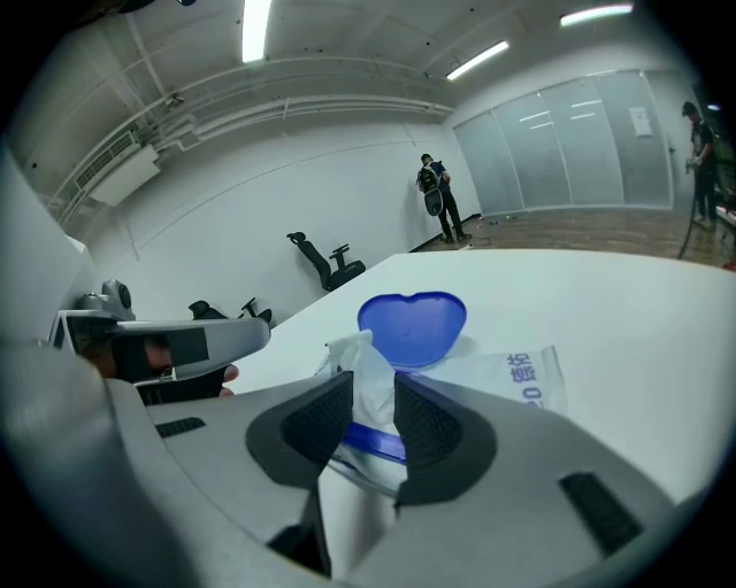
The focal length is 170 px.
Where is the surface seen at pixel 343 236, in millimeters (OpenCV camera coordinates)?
(-390, -831, 2486)

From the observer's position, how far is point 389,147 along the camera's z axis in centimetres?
257.8

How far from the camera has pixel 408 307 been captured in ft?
0.56

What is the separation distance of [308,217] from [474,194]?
13.246ft

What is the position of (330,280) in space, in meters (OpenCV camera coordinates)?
(-0.464, -0.133, 2.033)

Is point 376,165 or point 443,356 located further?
point 376,165

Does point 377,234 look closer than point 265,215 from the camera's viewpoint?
No

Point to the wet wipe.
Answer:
(366, 360)

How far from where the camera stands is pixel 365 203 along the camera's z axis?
2.55 meters

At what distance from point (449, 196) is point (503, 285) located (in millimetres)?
3047

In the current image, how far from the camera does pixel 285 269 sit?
2210mm

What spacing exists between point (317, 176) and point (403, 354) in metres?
2.78

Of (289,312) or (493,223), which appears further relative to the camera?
(493,223)

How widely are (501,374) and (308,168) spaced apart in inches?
113.53

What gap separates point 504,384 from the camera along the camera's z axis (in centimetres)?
8.2

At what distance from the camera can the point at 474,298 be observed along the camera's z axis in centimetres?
19.8

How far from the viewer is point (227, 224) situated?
1782 mm

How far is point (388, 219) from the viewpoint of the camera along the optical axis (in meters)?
2.77
